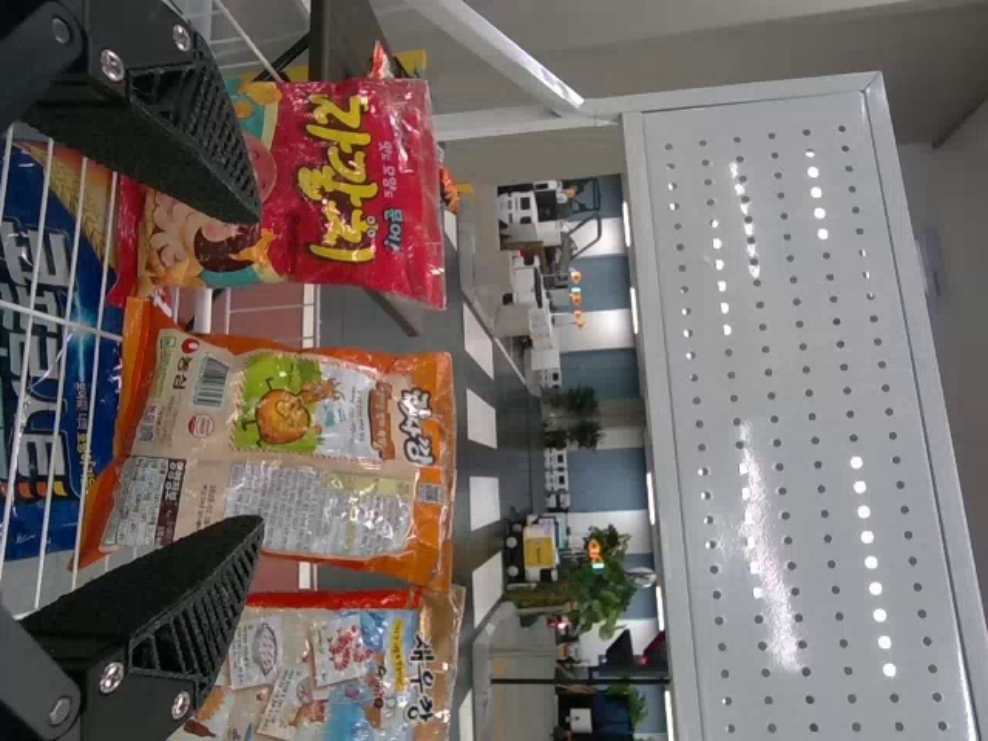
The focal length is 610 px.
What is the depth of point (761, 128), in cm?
44.4
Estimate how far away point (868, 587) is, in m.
0.376
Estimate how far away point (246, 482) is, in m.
0.373
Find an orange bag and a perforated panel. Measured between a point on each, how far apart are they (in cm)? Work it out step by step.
Orange bag: pixel (278, 440), depth ≈ 38.1 cm
Perforated panel: pixel (803, 417), depth ≈ 40.3 cm
Difference across the image ≈ 34.1 cm
Depth difference = 40.3 - 38.1 = 2.2 cm
Straight-line distance = sqrt(difference across the image^2 + depth difference^2) = sqrt(34.1^2 + 2.2^2) = 34.2 cm
